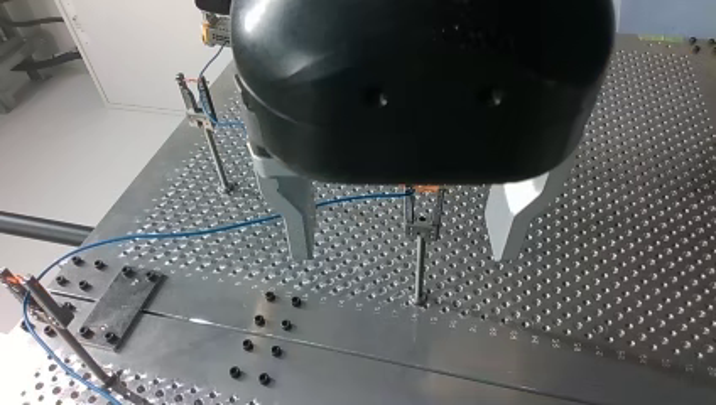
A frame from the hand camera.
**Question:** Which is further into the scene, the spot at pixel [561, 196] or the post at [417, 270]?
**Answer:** the spot at pixel [561, 196]

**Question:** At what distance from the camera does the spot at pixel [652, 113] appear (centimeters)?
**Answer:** 76.1cm

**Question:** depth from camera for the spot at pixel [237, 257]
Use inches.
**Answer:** 23.7in

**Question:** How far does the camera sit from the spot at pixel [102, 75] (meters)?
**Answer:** 1.970m

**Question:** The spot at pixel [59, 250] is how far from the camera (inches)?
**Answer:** 63.7in

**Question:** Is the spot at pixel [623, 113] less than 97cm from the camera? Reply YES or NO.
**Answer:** YES

